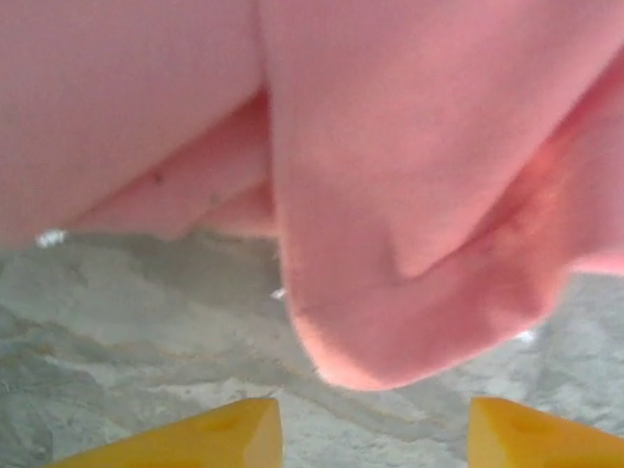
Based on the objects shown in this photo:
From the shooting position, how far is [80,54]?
10.0 cm

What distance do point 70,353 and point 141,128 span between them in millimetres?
54

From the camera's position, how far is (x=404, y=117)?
0.104m

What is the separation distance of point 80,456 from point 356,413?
8.0cm

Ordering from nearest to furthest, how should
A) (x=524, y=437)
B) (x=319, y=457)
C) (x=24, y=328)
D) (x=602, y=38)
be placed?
(x=524, y=437)
(x=602, y=38)
(x=24, y=328)
(x=319, y=457)

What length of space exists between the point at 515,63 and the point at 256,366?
88 mm

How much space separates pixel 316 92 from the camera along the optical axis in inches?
3.99

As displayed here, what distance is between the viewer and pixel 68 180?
106 mm

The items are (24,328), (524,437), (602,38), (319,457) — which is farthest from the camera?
(319,457)

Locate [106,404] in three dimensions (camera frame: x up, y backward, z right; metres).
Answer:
(-0.038, -0.130, -0.046)

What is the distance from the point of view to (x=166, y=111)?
0.102 metres

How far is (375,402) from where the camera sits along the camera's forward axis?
14.0cm

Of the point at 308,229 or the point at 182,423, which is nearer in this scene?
the point at 182,423

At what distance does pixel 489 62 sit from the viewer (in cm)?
10.1

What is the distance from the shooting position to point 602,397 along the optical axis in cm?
14.8

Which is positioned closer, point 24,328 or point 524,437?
point 524,437

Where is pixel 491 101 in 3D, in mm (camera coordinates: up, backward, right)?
(25, -103, 35)

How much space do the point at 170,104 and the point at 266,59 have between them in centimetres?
1.9

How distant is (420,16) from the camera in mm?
98

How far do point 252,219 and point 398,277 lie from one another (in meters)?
0.033

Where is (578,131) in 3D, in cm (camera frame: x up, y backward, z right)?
(2.2, -11.0, 5.6)

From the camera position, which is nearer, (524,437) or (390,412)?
(524,437)

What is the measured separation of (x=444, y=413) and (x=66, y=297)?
3.76 inches
